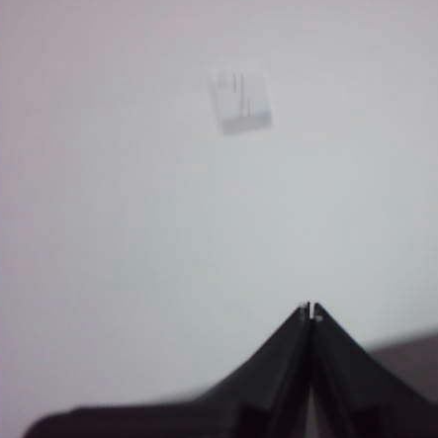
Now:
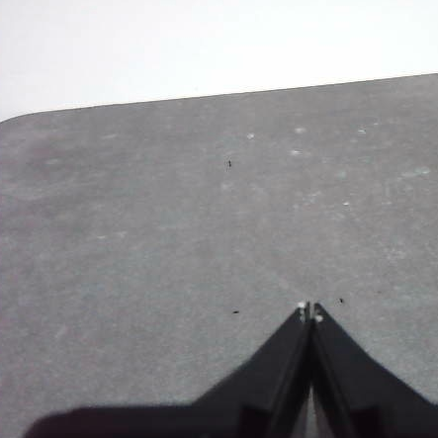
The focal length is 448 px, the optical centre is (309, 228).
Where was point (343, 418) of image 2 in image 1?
on the gripper
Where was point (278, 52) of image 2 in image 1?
hidden
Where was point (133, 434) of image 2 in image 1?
on the gripper
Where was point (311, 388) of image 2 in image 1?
on the gripper
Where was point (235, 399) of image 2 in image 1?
on the gripper
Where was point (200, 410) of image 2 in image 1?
on the gripper
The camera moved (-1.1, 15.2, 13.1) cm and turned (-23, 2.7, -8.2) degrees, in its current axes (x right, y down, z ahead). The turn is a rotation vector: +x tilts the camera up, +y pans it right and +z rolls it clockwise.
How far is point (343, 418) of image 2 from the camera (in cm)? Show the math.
Same point in image 1: it moves with the camera, so can't triangulate
Depth by eye ≈ 7.9 cm
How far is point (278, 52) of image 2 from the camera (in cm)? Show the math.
Same point in image 1: hidden, so can't triangulate
Depth by eye ≈ 72.1 cm
